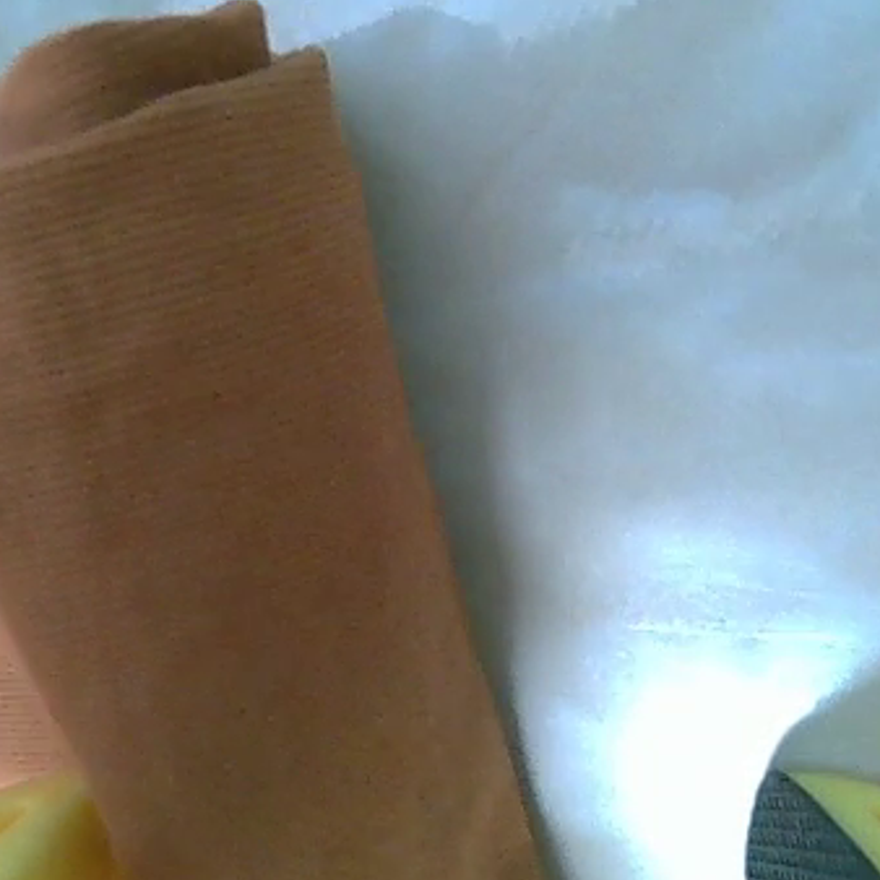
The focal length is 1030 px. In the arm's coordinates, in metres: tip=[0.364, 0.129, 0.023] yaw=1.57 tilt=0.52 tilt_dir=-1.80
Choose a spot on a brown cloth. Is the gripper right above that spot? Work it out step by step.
Brown cloth: pixel (9, 402)
Going straight down, the gripper lands at: (452, 819)
Offset right in the picture ≈ -0.026 m
Offset up in the picture ≈ 0.041 m
Picture right, in the arm's axes = (cos(yaw), sin(yaw)) = (cos(1.57), sin(1.57)) = (0.001, 1.000)
Picture up, in the arm's axes = (-sin(yaw), cos(yaw)) = (-1.000, 0.001)
Move = offset right · picture right + offset up · picture up = -0.026 · (0.001, 1.000) + 0.041 · (-1.000, 0.001) = (-0.041, -0.026) m
Goal = tip + move = (0.364, 0.129) + (-0.041, -0.026) = (0.323, 0.103) m
Length of the move = √((-0.041)² + (-0.026)²) = 0.049 m
Lined up (within 0.02 m)? 0.049 ≥ 0.02, so no
